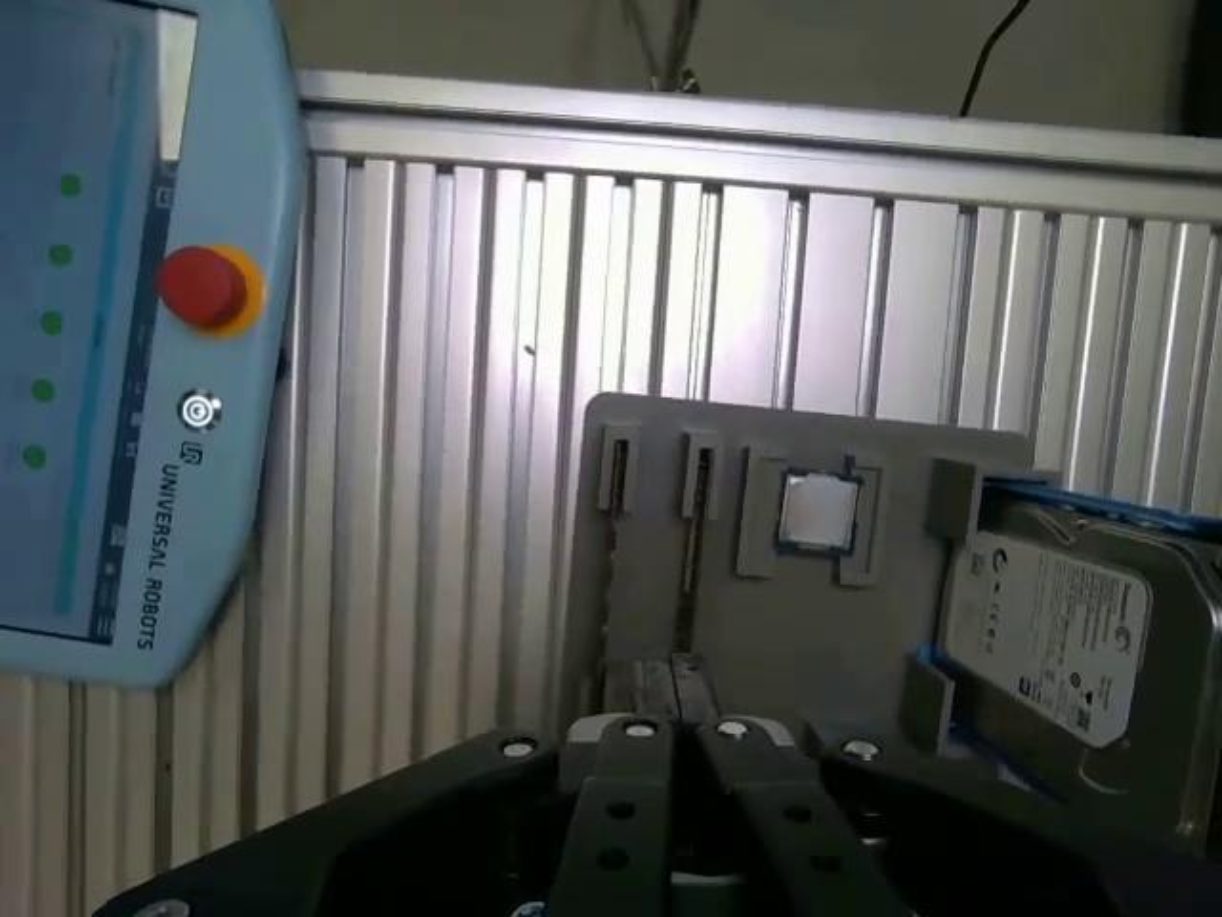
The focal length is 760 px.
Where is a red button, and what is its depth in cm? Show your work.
Location: (201, 285)
Endpoints: (180, 318), (222, 256)
Apparent size = √((222 - 180)² + (318 - 256)²) = 75 px
True size ≈ 2.8 cm
Distance = focal length · true size / apparent size = 760 · 2.8 / 75 = 28.4 cm
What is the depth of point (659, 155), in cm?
33.4
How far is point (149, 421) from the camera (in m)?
0.305
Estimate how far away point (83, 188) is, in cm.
29.9
